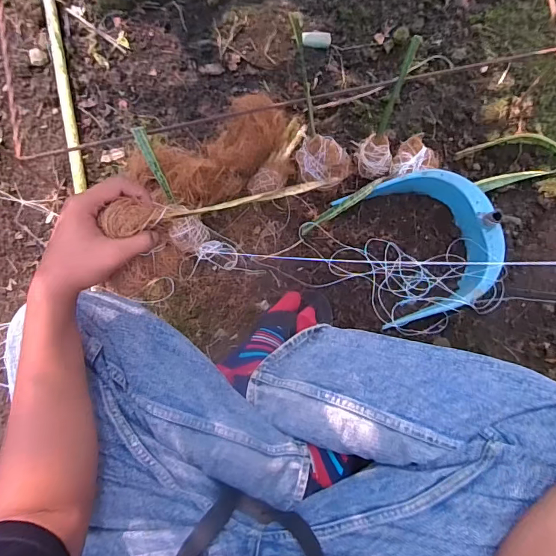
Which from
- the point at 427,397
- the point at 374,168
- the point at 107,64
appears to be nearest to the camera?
the point at 427,397

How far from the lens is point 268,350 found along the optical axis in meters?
0.627

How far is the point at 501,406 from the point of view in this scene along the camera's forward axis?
47.5 cm

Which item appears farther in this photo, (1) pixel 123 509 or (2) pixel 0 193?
(2) pixel 0 193

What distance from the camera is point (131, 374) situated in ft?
1.602

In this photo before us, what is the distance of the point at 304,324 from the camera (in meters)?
0.695

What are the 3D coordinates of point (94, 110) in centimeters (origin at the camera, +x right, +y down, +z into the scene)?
(-36.4, -33.1, 79.9)

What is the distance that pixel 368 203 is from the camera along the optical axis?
2.481 feet

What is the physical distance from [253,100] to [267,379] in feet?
1.494

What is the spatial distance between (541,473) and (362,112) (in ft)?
2.122

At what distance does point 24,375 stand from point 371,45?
0.829 m

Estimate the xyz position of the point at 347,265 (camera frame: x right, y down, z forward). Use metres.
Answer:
(0.121, -0.022, 0.723)

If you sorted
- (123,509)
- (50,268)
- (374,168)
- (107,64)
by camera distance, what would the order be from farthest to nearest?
(107,64) > (374,168) > (123,509) > (50,268)

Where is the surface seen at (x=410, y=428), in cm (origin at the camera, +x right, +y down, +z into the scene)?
(15.5, 17.7, 49.3)

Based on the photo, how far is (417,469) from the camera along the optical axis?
50.4cm

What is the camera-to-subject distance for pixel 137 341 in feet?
1.684

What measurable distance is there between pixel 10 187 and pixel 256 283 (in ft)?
1.676

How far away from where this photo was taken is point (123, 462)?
470 millimetres

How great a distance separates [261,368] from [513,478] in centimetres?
32.0

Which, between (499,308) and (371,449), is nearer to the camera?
(371,449)

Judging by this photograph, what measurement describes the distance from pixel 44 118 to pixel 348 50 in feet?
2.041

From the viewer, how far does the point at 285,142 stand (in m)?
0.764

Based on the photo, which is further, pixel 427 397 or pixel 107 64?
pixel 107 64
